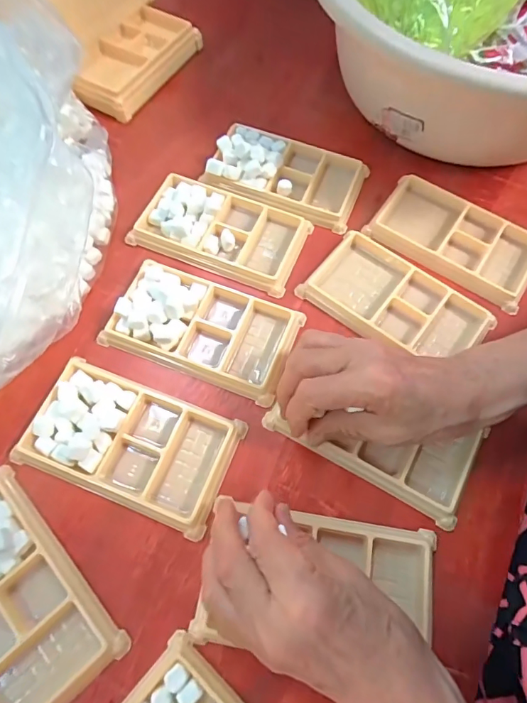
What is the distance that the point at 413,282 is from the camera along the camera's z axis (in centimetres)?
36.7

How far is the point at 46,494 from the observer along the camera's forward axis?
29.1 cm

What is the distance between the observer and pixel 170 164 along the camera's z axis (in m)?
0.429

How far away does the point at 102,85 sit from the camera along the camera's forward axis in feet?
1.413

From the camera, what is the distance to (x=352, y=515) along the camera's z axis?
291 millimetres

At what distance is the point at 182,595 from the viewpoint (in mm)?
270

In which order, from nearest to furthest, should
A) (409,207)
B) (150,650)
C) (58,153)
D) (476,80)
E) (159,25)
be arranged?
1. (150,650)
2. (476,80)
3. (58,153)
4. (409,207)
5. (159,25)

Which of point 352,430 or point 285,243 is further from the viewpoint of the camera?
point 285,243

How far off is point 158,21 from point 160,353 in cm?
40.7

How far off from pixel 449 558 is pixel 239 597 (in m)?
0.144

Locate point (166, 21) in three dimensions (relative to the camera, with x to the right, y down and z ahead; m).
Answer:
(-0.107, -0.363, 0.496)

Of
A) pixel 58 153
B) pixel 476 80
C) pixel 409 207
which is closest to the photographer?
pixel 476 80

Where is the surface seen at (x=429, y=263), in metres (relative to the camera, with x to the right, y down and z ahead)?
(0.136, -0.072, 0.371)

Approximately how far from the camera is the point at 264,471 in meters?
0.302

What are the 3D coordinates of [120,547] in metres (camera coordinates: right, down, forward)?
(-0.089, 0.123, 0.282)

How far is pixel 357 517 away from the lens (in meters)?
0.291

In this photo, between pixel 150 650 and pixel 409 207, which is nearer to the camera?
pixel 150 650

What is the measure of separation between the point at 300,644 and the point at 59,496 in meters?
0.177

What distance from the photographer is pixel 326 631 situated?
204mm

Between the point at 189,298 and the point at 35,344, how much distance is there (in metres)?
0.112

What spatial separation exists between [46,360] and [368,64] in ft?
1.113

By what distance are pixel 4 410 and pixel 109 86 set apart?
31.7 cm

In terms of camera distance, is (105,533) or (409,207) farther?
(409,207)
